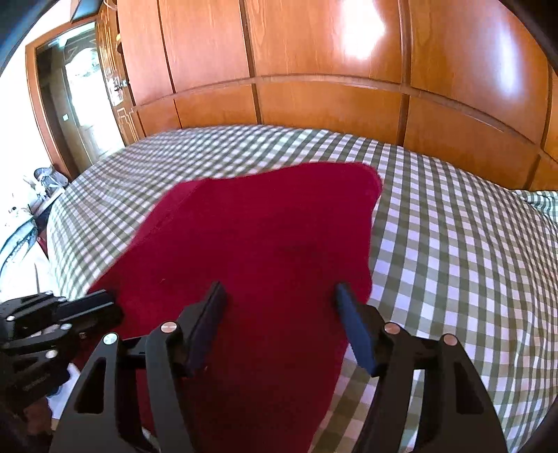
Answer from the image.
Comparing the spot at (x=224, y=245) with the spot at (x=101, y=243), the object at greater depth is the spot at (x=101, y=243).
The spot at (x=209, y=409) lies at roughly 3.5 inches from the camera.
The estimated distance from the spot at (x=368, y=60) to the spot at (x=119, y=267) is 21.6 inches.
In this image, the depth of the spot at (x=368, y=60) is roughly 12.3 inches.
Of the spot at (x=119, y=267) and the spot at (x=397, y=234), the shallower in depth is the spot at (x=119, y=267).
